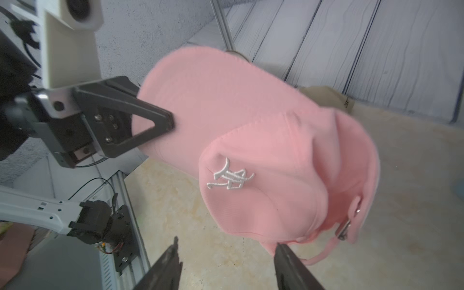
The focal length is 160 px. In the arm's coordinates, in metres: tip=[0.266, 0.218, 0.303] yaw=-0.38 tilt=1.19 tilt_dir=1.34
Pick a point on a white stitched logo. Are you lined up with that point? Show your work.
White stitched logo: pixel (234, 177)
Going straight down, the gripper lands at: (282, 285)
Gap right in the picture ≈ -0.005 m
Gap up in the picture ≈ 0.061 m
Picture right, in the arm's axes = (cos(yaw), sin(yaw)) = (cos(-0.38), sin(-0.38)) = (0.929, -0.371)
Picture up, in the arm's axes = (-sin(yaw), cos(yaw)) = (0.371, 0.929)
Move = gap right × picture right + gap up × picture up = -0.005 × (0.929, -0.371) + 0.061 × (0.371, 0.929) = (0.018, 0.059) m
New position = tip + move = (0.266, 0.218) + (0.018, 0.059) = (0.284, 0.277) m
Length of the move = √(0.018² + 0.059²) = 0.062 m
Lined up (within 0.02 m)? 0.062 ≥ 0.02, so no
